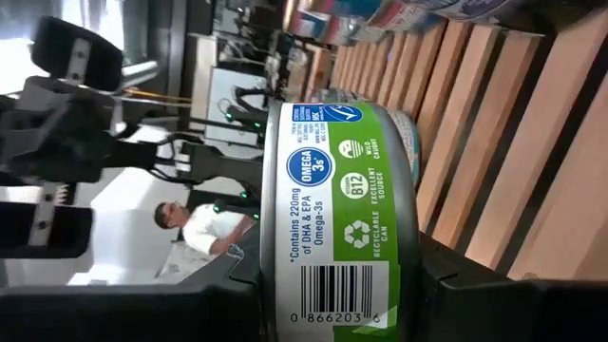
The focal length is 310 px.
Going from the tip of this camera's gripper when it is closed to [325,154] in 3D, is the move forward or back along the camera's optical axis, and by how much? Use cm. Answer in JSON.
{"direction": "back", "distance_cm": 3.3}

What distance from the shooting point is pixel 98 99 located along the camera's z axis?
200 mm

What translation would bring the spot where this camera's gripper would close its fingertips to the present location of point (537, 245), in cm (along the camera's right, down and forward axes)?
(8.0, 1.1, 0.8)

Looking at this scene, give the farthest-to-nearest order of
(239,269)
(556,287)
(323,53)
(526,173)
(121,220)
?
1. (121,220)
2. (323,53)
3. (526,173)
4. (239,269)
5. (556,287)

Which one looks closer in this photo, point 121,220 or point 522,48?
point 522,48

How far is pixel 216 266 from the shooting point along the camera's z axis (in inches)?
2.57

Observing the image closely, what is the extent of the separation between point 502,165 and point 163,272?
11.668ft

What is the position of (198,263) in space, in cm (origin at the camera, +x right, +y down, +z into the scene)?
(-112.7, 102.0, 336.3)

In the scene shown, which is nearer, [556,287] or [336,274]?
[556,287]

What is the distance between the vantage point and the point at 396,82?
0.825ft

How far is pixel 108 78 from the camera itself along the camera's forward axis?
0.275 metres

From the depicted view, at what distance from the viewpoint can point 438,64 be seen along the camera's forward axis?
0.196 meters

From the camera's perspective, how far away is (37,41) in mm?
237

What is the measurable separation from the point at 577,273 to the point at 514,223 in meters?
0.029

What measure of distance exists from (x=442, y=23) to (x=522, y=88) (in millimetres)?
86

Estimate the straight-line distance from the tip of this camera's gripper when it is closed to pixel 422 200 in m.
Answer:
0.109

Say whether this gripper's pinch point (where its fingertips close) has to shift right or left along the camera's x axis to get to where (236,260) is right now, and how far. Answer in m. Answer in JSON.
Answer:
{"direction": "left", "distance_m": 0.025}

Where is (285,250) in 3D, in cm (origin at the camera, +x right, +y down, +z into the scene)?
(-0.3, 1.7, 6.7)

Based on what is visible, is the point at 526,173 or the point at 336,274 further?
the point at 526,173

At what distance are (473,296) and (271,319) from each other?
4.2 centimetres

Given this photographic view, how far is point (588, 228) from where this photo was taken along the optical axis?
10.1cm

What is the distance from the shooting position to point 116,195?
12.359 ft

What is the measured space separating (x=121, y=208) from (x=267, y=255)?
4276mm

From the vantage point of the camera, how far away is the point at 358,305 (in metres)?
0.066

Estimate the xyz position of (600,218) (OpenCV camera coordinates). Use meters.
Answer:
(0.096, 0.015, 0.098)

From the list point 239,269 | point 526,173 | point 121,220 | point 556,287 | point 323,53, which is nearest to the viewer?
point 556,287

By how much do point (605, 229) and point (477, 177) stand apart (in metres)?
0.059
